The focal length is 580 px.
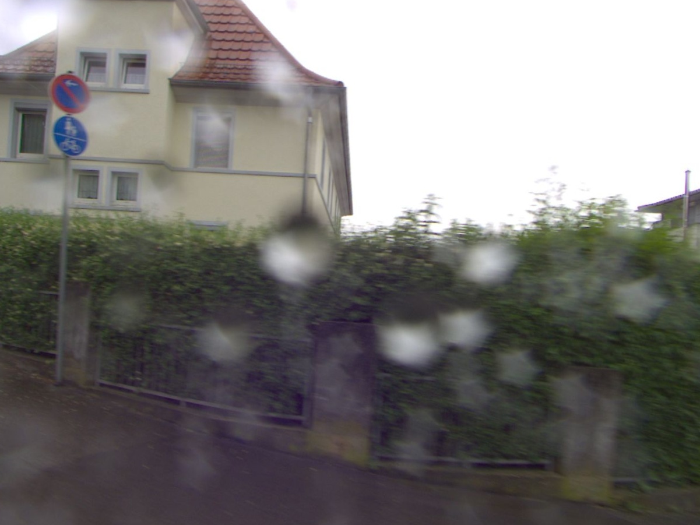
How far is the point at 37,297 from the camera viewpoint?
6.47 m

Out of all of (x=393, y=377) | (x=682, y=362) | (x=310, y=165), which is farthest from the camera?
(x=310, y=165)

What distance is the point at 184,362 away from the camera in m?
5.32

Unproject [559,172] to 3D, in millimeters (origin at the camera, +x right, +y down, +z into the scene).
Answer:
(1922, -792, 5462)

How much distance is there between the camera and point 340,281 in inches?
198

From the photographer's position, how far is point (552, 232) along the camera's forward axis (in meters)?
5.39

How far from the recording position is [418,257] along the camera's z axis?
16.9 feet

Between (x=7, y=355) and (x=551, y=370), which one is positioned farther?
(x=7, y=355)

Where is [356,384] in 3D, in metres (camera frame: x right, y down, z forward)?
(0.05, 0.98, 4.72)

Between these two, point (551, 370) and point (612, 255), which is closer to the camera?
point (551, 370)

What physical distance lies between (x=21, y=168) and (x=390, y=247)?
1251cm

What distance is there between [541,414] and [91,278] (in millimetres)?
4724

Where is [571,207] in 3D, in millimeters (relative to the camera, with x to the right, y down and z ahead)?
(2162, -512, 5804)

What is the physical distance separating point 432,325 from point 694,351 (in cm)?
269

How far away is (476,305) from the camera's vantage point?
493 centimetres

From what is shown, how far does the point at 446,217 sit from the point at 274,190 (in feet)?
30.2

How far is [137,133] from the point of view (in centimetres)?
1343

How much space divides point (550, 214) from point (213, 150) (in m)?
10.3

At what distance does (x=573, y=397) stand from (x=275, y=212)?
9966mm

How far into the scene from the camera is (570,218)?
18.2ft

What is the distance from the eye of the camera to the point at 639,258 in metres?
5.60

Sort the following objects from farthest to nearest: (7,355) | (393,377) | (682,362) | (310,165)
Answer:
(310,165)
(7,355)
(682,362)
(393,377)

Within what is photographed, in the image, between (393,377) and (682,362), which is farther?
(682,362)
